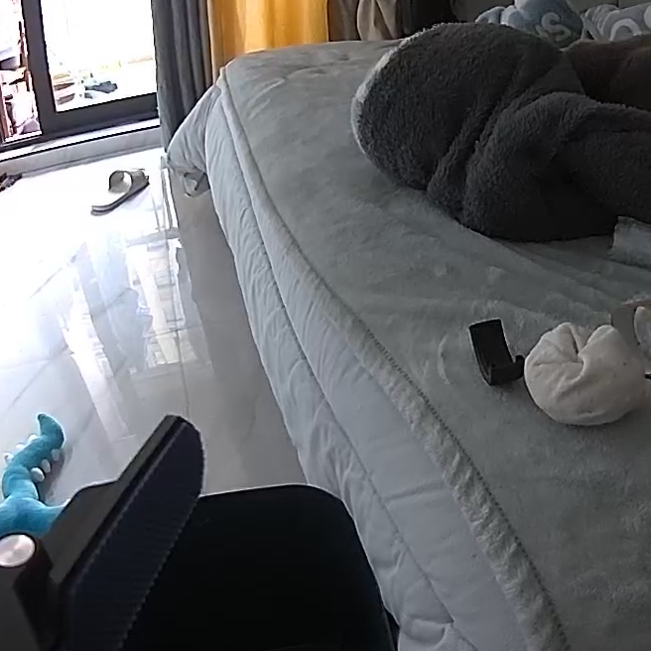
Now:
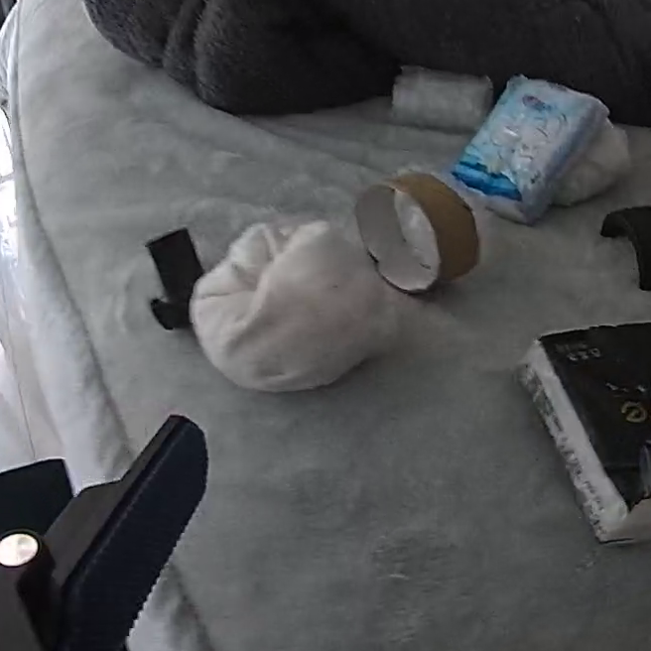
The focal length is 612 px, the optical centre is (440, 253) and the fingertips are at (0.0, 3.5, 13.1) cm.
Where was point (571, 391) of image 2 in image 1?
out of view
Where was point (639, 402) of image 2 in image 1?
out of view
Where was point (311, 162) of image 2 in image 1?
[560, 283]
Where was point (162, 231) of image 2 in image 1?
[476, 319]
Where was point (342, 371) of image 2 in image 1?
[619, 416]
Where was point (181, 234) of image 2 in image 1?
[494, 323]
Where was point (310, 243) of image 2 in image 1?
[606, 337]
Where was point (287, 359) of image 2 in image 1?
[598, 403]
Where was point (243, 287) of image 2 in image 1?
[568, 360]
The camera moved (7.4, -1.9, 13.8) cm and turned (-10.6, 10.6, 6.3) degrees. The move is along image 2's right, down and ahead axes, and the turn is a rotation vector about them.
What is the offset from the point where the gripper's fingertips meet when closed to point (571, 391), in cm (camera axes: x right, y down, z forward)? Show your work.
Same point in image 1: out of view, so can't triangulate
Depth ≈ 17.8 cm
Right of the camera = (x − centre x) × depth ÷ focal length = (571 − 440) × 17.8 ÷ 612 = 3.8 cm
Down from the camera = (y − centre y) × depth ÷ focal length = (391 − 253) × 17.8 ÷ 612 = 4.0 cm
Offset = (right, down, depth) − fingertips = (3.8, 4.0, 17.8) − (0.0, 3.5, 13.1) = (3.8, 0.5, 4.7) cm
If I closed now, would that point be between the fingertips? no
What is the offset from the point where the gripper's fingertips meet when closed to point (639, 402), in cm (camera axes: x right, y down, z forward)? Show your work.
Same point in image 1: out of view, so can't triangulate
Depth ≈ 17.5 cm
Right of the camera ≈ 6.0 cm
Down from the camera ≈ 4.5 cm
Offset = (right, down, depth) − fingertips = (6.0, 4.5, 17.5) − (0.0, 3.5, 13.1) = (6.0, 1.0, 4.4) cm
If I closed now, would that point be between the fingertips? no
